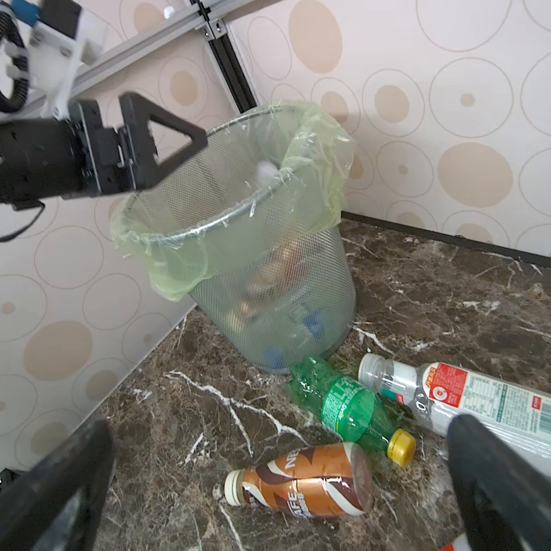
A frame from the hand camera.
**Question:** Which direction word would mislead someone about where the brown bottle located at <316, 482> is relative to the white bottle located at <531, 417>, left or right?
(A) right
(B) left
**Answer:** (A) right

**Question:** To guard the white bottle located at <531, 417> against a sideways collision with the green bottle located at <323, 391>, on which side of the white bottle located at <531, 417> should a bumper go, right or left?
(A) left
(B) right
**Answer:** (A) left

